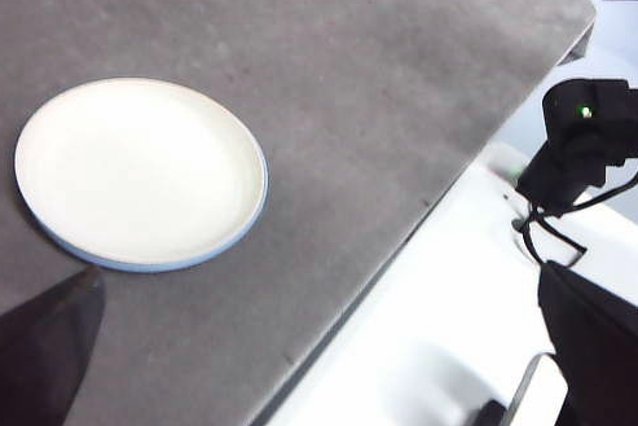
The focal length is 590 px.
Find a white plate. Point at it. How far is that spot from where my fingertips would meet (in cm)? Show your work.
Where the fingertips would meet: pixel (329, 280), depth ≈ 12.3 cm
White plate: pixel (136, 167), depth ≈ 53.2 cm
Forward = object depth - fingertip depth = 53.2 - 12.3 = 40.9 cm
Right of the fingertips ≈ -17.1 cm
Down from the fingertips ≈ -0.4 cm
Distance = √(forward² + right² + down²) = √(40.9² + (-17.1)² + (-0.4)²) = 44.3 cm
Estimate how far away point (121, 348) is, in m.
0.426
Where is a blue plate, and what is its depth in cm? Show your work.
Location: (240, 228)
Edges: (14, 174), (267, 174)
Apparent size = 267 - 14 = 253 px
Physical size ≈ 21.1 cm
Distance = focal length × physical size / apparent size = 590 × 21.1 / 253 = 49.2 cm
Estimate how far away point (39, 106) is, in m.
0.554
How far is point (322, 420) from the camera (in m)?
0.431
